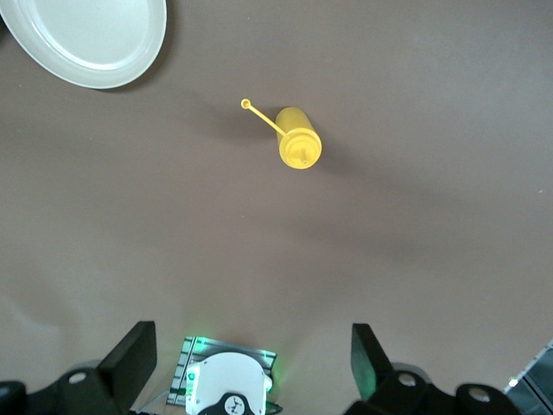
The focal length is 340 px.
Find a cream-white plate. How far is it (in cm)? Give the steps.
Position in the image: (95, 43)
Endpoints: (20, 44), (161, 44)
Apparent span = 161 − 20 = 141 px
Real span ≈ 17.3 cm
Distance = focal length × real span / apparent span = 340 × 17.3 / 141 = 41.7 cm
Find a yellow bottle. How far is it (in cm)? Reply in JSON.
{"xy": [300, 146], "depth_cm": 36.2}
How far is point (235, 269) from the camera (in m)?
0.61
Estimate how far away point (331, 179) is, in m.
0.54
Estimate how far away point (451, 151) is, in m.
0.53
